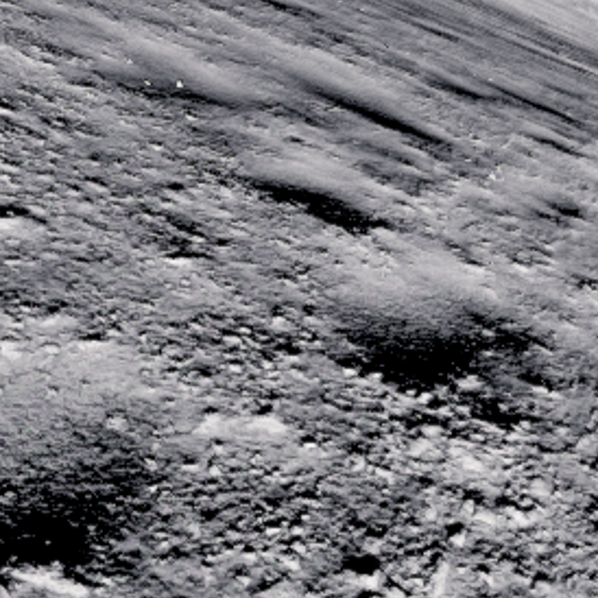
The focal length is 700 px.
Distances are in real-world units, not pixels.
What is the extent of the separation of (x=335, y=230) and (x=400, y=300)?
19.3 inches

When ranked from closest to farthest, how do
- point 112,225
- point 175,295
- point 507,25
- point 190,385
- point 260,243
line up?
point 190,385
point 175,295
point 112,225
point 260,243
point 507,25

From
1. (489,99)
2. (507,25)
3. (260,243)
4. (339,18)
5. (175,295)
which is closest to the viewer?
(175,295)

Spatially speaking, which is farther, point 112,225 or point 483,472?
point 112,225

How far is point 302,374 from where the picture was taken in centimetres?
214

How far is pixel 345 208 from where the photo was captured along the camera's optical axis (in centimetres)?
328

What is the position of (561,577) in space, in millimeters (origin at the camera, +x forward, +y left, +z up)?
(1858, -675, -690)

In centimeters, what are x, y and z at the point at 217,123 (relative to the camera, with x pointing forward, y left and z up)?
(357, 42, 93)

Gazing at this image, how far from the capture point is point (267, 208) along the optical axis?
9.74 ft

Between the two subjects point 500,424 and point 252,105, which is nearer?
point 500,424

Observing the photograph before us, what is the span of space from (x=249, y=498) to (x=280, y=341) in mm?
627

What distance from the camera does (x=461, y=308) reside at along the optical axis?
113 inches

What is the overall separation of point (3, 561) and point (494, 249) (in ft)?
9.05

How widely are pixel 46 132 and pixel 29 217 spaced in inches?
26.7

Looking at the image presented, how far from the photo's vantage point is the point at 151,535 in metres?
1.53

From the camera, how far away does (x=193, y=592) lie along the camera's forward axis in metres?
1.47

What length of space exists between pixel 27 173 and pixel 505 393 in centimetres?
184

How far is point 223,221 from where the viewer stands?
108 inches

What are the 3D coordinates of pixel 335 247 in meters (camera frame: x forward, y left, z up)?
(2.90, -0.16, 0.23)

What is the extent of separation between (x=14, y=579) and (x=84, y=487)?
23 cm

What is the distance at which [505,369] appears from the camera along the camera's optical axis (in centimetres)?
260

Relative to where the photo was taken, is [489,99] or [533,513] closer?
[533,513]

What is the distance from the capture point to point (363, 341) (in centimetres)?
241
